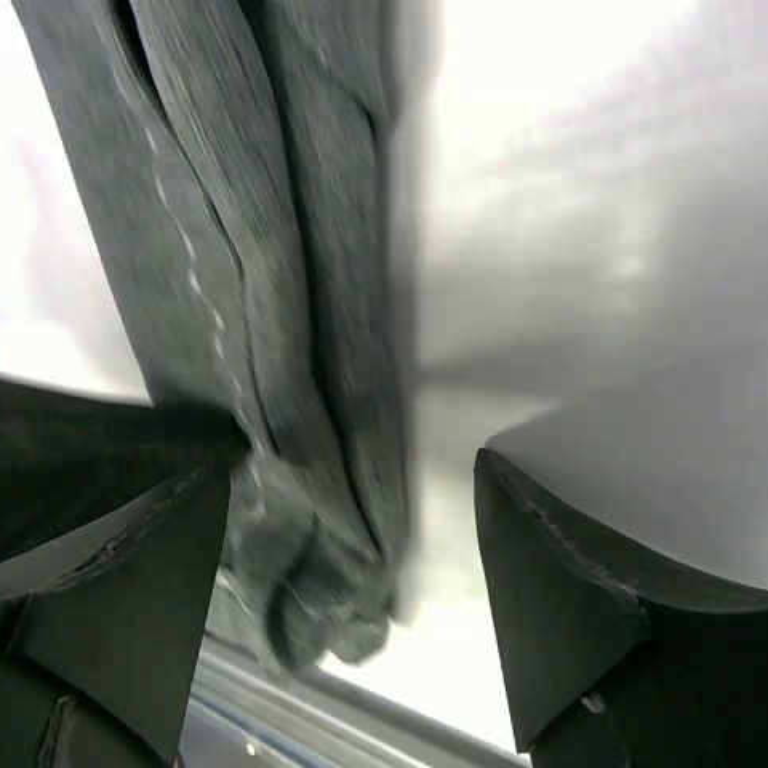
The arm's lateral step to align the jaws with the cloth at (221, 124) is 24 millimeters left.
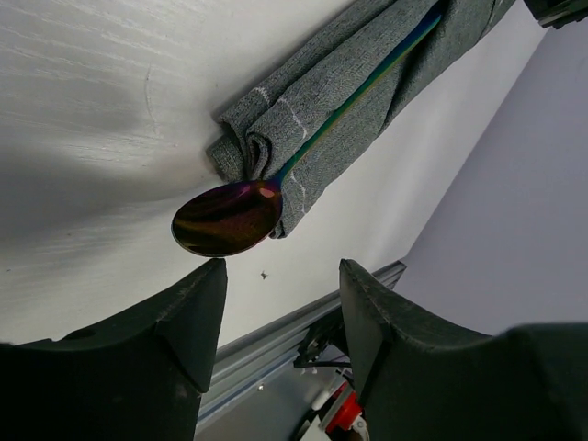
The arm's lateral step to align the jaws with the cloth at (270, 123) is 5 millimeters left.
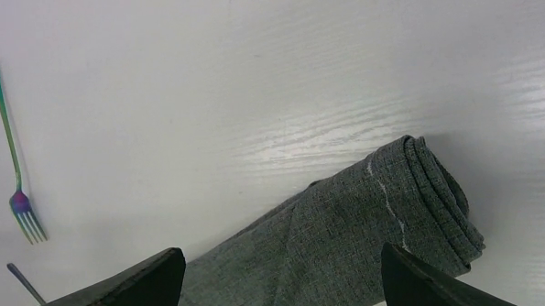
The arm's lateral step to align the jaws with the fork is 304 millimeters left.
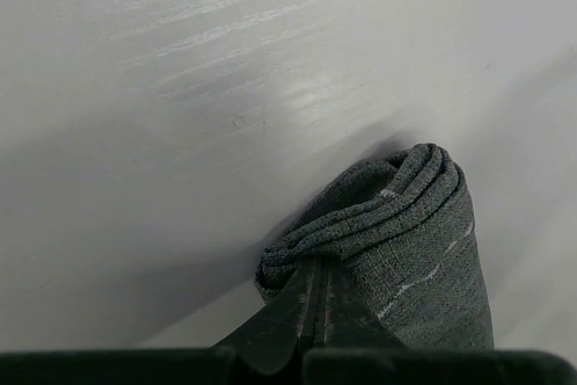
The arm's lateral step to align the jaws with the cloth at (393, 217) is 22 millimeters right.
